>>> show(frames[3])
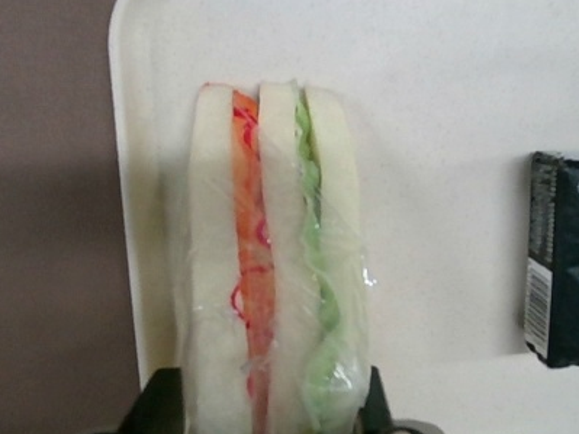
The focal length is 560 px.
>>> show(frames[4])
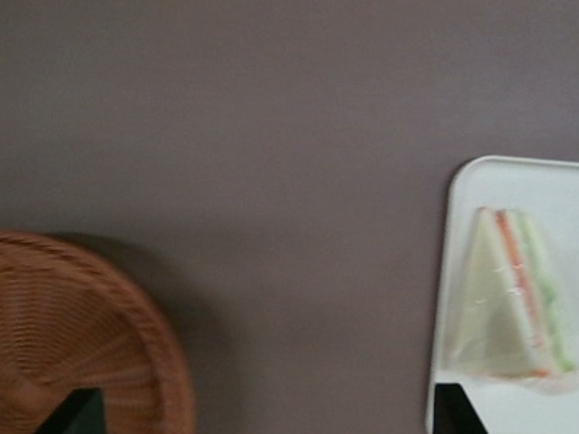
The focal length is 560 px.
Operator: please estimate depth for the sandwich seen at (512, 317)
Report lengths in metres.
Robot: 0.478 m.
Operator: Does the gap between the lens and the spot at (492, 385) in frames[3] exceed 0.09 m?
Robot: yes
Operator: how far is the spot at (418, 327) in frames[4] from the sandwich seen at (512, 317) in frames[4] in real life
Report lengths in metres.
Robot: About 0.083 m.
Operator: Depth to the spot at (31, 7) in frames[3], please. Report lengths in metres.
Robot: That's 0.196 m.
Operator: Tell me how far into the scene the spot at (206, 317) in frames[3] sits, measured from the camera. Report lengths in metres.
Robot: That's 0.145 m.
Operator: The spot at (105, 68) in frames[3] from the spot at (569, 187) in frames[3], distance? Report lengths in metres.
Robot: About 0.165 m.
